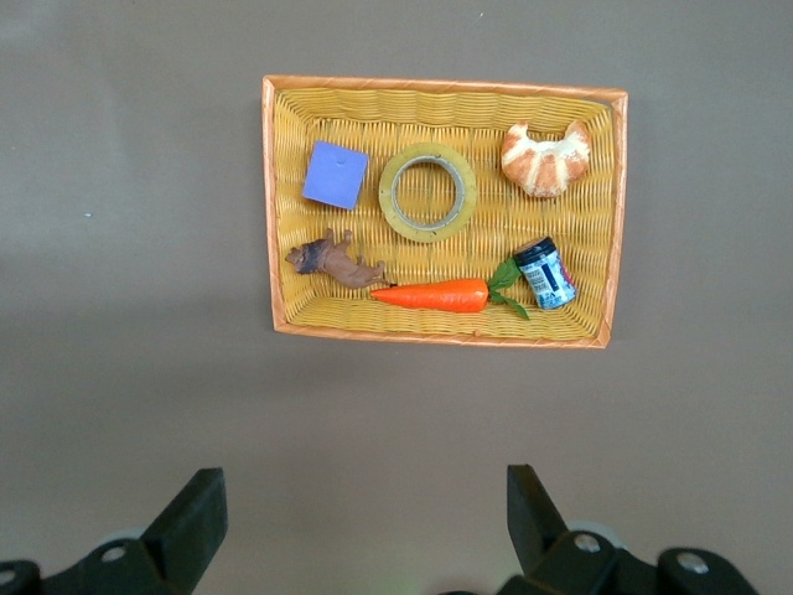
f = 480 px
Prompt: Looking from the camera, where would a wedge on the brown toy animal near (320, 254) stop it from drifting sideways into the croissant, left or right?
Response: Right.

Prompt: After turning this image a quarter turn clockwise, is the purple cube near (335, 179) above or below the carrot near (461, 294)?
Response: Above.

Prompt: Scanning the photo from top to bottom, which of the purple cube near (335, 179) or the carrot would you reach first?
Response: The purple cube.

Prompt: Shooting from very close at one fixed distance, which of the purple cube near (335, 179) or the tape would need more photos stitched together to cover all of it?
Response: The tape.

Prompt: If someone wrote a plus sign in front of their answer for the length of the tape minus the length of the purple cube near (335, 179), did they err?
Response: No.

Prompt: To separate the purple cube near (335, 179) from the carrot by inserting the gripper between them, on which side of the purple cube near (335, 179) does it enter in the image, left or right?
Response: Right.

